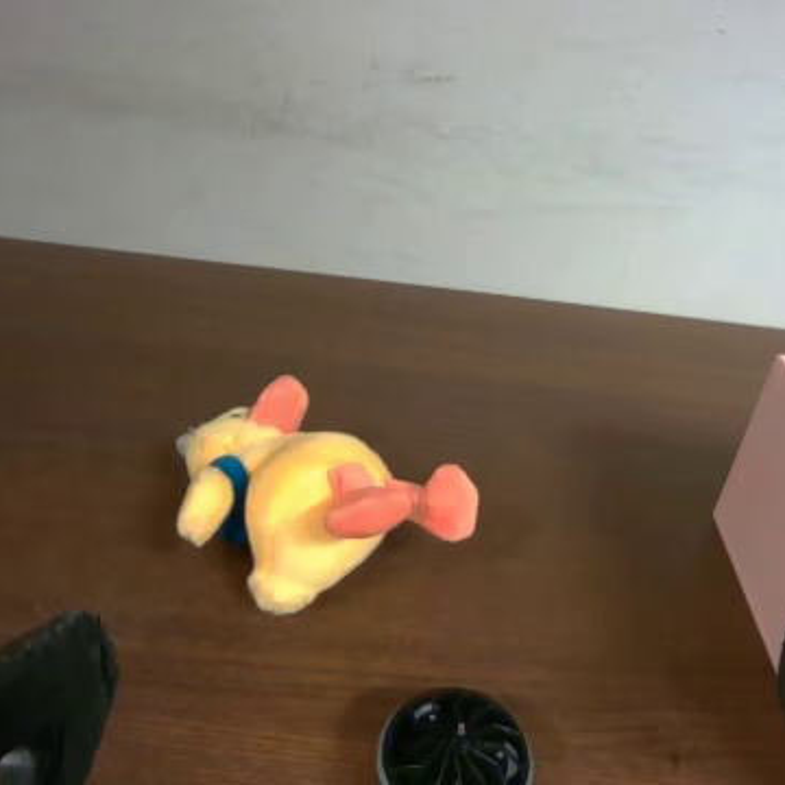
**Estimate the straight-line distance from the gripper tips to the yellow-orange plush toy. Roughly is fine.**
About 21 cm.

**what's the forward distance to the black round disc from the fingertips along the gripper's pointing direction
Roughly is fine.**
9 cm along the approach axis.

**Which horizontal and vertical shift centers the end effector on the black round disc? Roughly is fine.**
0 cm right and 14 cm down.

